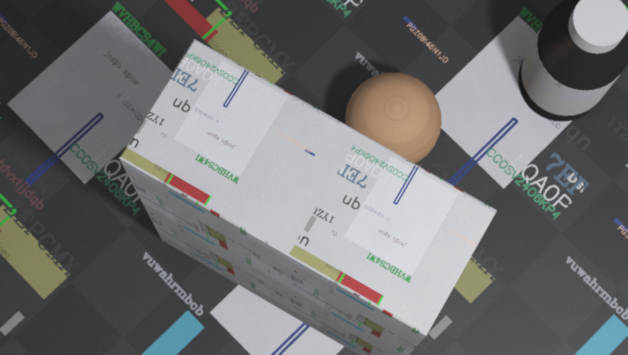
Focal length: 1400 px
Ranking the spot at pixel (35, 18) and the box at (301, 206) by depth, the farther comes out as the spot at pixel (35, 18).
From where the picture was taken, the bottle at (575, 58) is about 76.6 cm away.
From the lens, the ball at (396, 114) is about 79.7 cm away.
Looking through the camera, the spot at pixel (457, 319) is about 82.9 cm away.
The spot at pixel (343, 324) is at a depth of 73.0 cm.
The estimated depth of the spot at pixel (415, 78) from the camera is 81.7 cm.
